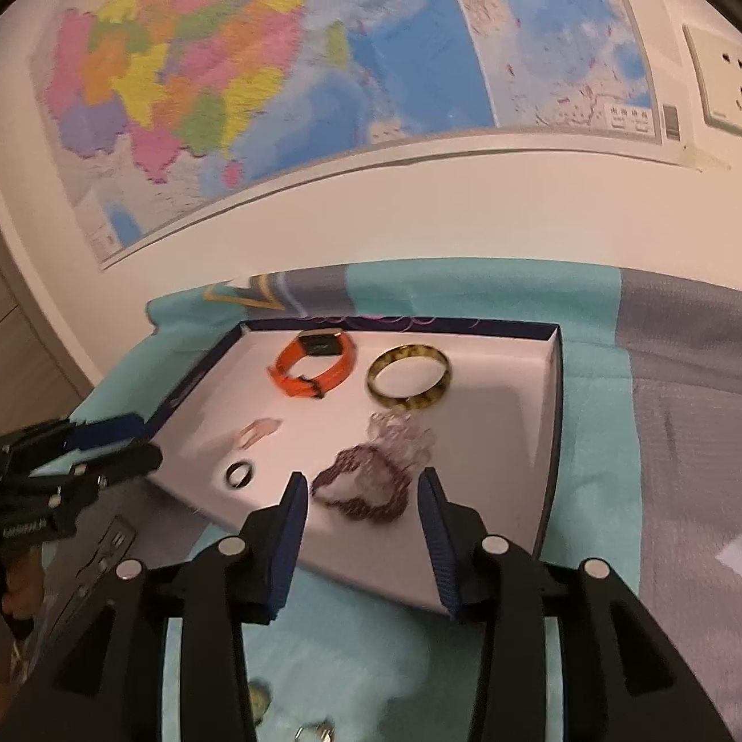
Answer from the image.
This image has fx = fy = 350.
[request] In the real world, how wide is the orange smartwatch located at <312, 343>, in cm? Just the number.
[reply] 6.8
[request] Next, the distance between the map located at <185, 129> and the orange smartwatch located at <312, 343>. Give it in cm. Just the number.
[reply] 31.5
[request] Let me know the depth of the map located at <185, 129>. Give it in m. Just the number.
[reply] 0.284
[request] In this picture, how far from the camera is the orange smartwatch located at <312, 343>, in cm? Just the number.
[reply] 29.6
